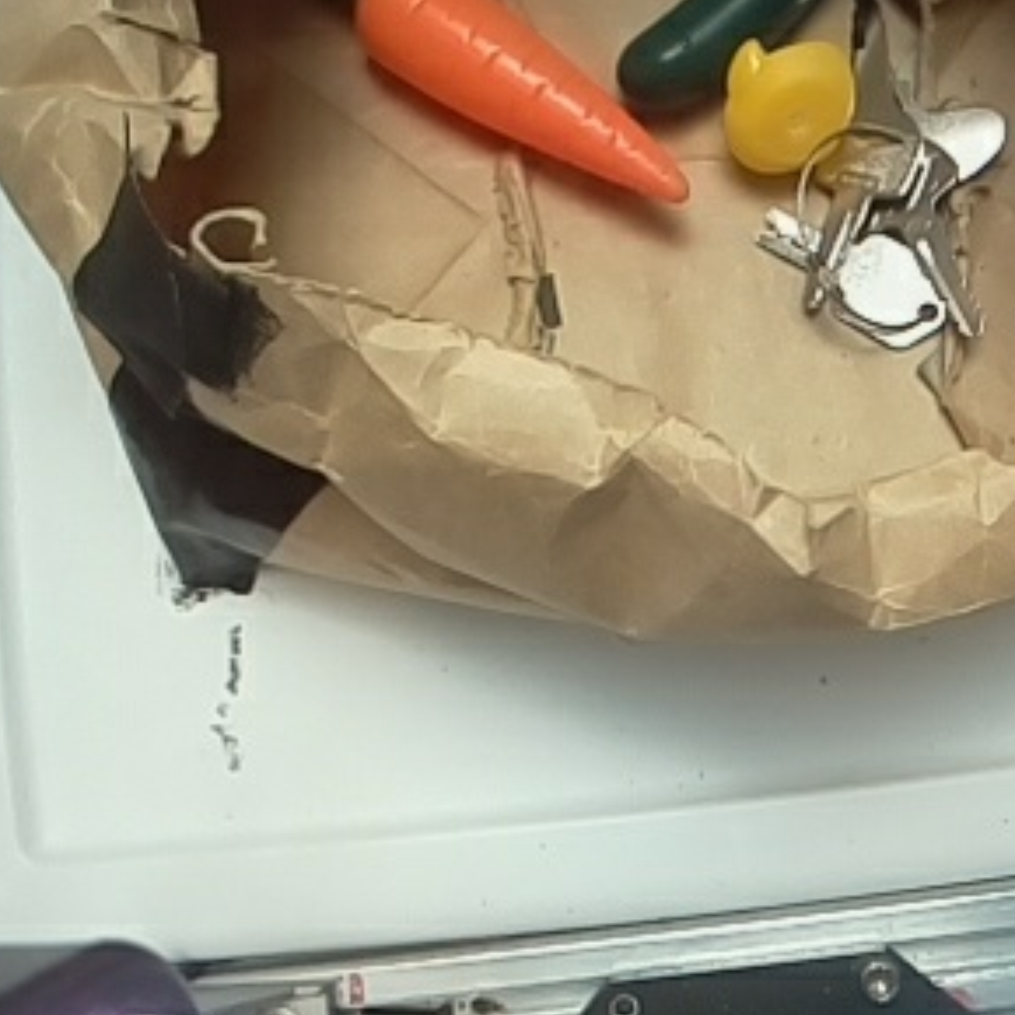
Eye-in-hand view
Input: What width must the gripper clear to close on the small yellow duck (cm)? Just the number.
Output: 3.2
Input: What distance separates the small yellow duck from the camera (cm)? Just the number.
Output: 28.1
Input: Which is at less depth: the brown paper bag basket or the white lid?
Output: brown paper bag basket
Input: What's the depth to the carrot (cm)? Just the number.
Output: 28.4
